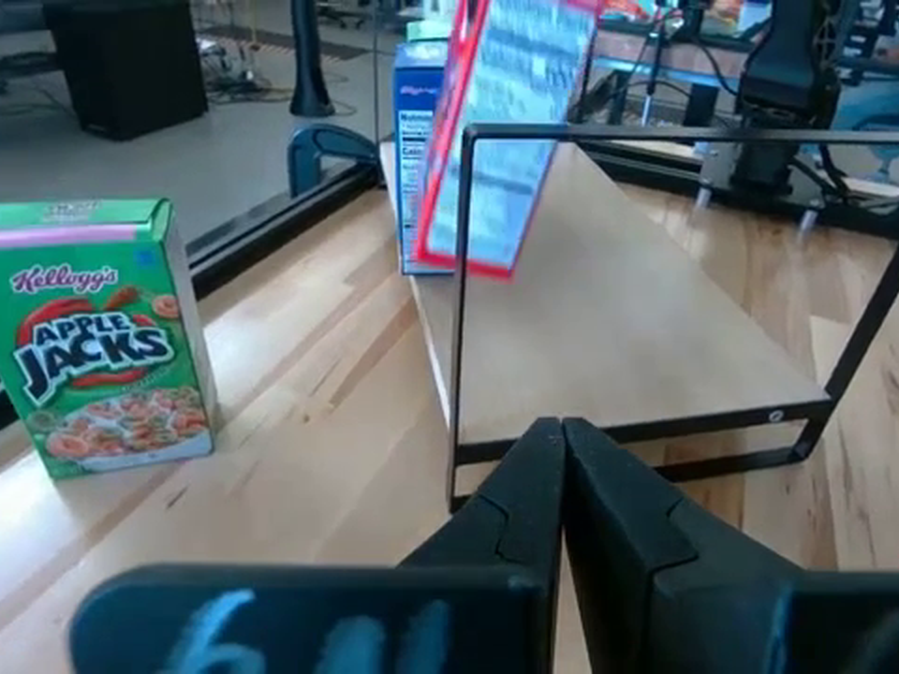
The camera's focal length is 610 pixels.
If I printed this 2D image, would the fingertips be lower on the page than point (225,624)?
No.
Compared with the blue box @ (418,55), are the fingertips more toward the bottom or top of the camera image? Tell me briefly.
The fingertips are nearer the bottom of the camera image than the blue box @ (418,55).
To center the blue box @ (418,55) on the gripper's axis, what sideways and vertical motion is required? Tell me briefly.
Jog 6.1cm left and 9.0cm up.
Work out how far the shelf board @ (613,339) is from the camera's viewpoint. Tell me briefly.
34.1cm, roughly.
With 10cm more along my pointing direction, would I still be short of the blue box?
yes
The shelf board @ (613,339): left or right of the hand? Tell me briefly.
right
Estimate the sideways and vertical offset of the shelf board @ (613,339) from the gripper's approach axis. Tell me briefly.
Go 4.6cm right and 6.0cm down.
